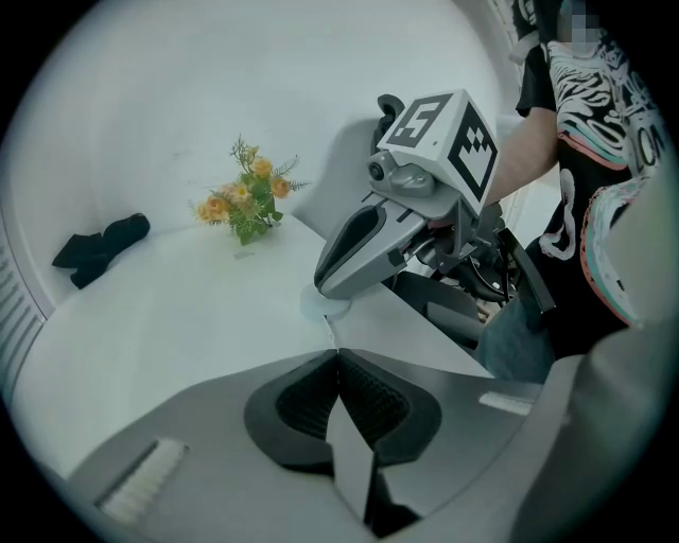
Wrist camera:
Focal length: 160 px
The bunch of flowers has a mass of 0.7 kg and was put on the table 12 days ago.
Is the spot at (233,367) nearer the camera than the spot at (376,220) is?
yep
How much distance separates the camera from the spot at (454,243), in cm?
10.7 cm, roughly.
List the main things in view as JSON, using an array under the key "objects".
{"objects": ["table", "flowers", "dark folded item", "gripper with square markers", "gripper jaws in the foreground", "person", "wall"]}
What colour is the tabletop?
The tabletop is white.
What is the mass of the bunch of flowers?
0.7 kg
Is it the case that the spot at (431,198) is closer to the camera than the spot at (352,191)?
yep
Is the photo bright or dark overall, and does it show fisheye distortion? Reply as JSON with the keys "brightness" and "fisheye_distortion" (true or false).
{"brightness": "bright", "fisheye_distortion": true}
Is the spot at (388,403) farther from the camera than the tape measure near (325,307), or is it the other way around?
My answer is the tape measure near (325,307).
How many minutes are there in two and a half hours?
There are 150 minutes in two and a half hours.
